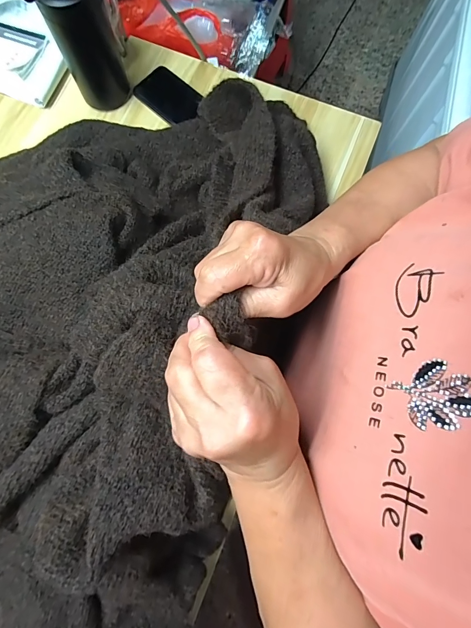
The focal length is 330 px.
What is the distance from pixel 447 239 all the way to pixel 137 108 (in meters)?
0.536

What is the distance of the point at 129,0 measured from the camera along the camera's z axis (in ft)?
1.955

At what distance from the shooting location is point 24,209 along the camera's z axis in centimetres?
34.3

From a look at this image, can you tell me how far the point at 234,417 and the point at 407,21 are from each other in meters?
1.859

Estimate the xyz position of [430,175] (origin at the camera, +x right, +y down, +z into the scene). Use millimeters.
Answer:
(163, -120, 285)

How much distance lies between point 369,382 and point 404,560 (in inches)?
3.47

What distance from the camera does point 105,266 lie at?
0.339 m

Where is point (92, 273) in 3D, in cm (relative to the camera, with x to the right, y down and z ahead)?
(-15.4, -4.5, 34.0)

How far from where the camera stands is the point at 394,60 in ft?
4.341

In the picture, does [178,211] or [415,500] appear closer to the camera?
[415,500]

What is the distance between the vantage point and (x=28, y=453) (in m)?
0.318

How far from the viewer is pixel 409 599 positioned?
0.192 m

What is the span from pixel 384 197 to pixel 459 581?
24.4 centimetres

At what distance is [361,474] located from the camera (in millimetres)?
216

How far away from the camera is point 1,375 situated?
12.88 inches

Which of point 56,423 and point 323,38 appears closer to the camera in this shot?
point 56,423

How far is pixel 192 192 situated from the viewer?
486 mm

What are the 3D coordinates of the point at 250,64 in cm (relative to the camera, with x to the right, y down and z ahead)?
(2.5, -44.6, 54.7)

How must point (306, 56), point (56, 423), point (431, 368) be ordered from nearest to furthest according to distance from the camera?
point (431, 368) < point (56, 423) < point (306, 56)

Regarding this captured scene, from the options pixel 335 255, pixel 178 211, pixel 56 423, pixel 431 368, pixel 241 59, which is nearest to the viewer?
pixel 431 368

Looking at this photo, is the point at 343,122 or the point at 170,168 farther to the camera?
the point at 343,122

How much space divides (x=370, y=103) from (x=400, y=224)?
4.496 ft

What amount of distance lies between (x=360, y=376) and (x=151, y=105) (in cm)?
56.1
